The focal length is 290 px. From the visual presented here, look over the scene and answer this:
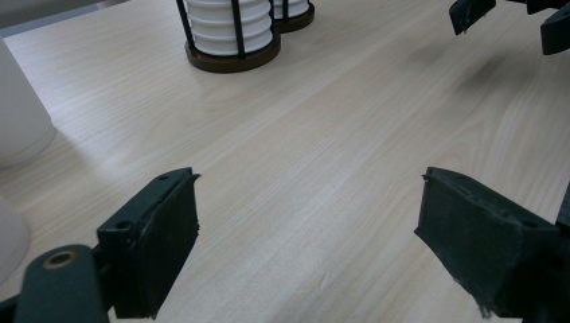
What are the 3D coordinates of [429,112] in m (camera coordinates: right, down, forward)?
(0.119, -0.041, 0.240)

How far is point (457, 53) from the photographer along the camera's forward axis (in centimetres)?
30.7

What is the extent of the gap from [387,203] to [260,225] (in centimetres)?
7.9

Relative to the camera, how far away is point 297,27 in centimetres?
36.4

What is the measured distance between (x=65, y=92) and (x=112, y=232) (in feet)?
0.990

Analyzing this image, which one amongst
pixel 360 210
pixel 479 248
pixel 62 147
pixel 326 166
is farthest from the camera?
pixel 62 147

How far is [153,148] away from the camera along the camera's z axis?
22.3cm

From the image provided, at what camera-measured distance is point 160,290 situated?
7.3 cm

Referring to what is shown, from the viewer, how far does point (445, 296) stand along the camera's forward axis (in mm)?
141

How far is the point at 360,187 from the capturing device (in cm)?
18.9

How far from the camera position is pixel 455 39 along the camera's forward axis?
331 millimetres

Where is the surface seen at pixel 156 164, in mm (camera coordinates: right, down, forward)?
(-93, 2, 211)

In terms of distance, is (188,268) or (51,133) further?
(51,133)

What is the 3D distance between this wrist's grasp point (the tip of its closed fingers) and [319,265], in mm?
63

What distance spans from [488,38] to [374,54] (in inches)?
5.41

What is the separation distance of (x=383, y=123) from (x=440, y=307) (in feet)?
0.454

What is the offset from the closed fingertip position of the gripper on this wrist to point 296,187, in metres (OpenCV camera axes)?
(-0.002, 0.009, 0.077)

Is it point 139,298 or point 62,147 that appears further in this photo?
point 62,147

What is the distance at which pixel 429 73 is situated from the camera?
282 mm

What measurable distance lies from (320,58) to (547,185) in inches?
8.66

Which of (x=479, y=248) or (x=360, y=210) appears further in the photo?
(x=360, y=210)

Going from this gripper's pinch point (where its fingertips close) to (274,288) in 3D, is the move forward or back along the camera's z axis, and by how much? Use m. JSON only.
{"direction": "forward", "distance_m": 0.033}

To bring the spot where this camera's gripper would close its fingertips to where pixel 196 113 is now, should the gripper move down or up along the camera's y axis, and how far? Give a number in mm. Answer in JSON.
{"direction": "up", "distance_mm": 49}

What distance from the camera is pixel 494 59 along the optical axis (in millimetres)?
295

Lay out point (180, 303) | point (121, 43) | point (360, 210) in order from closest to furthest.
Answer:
point (180, 303) → point (360, 210) → point (121, 43)

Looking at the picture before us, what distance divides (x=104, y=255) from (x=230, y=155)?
153 mm

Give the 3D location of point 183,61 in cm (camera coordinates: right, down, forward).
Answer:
(-11.2, -11.1, 32.2)
